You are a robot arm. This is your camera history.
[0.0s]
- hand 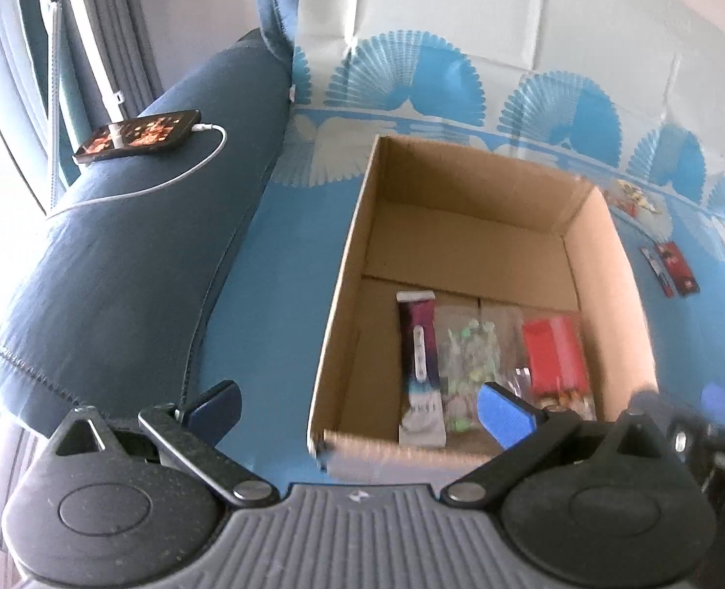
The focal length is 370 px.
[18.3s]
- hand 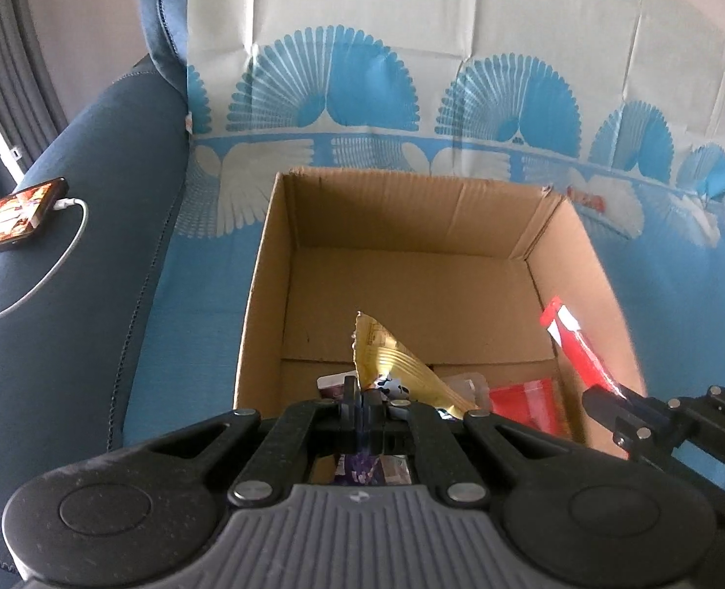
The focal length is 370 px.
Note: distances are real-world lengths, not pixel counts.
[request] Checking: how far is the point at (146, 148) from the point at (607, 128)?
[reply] 72.9 cm
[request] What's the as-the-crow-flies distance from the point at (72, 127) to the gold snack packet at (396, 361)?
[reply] 49.7 cm
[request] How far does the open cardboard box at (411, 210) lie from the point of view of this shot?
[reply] 34.6 cm
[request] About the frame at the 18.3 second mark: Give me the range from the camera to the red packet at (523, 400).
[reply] 26.9 cm
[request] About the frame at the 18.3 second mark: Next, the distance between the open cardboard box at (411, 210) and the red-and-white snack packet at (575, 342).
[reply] 21.5 cm
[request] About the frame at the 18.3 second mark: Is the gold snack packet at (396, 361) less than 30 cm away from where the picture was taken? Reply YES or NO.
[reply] YES
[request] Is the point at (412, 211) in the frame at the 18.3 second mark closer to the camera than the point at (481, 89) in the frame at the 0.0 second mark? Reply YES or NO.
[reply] YES
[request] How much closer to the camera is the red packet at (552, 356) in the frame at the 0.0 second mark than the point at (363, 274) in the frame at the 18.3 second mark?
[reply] 5.5 cm
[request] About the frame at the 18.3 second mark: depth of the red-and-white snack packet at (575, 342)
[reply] 17.2 cm
